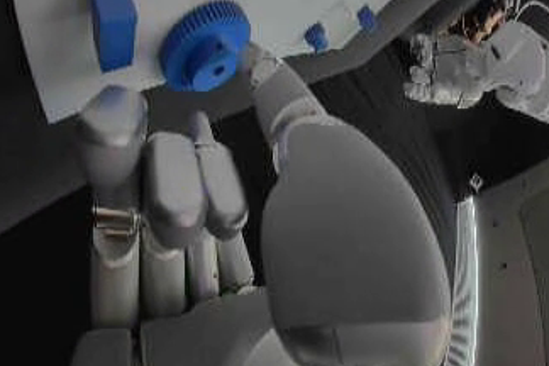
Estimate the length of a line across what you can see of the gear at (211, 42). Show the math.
Real span ≈ 6.0 cm
Endpoints: (163, 76), (247, 19)
Span in the image = sqrt((247 - 163)^2 + (76 - 19)^2) = 102 px
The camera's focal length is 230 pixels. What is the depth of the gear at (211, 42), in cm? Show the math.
Depth = focal length * real span / span in the image = 230 * 6.0 / 102 = 13.5 cm
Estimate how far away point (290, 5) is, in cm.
16.8
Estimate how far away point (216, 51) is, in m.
0.13
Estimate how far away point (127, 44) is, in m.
0.07
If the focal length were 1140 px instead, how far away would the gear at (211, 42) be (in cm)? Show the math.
Depth = focal length * real span / span in the image = 1140 * 6.0 / 102 = 67.1 cm
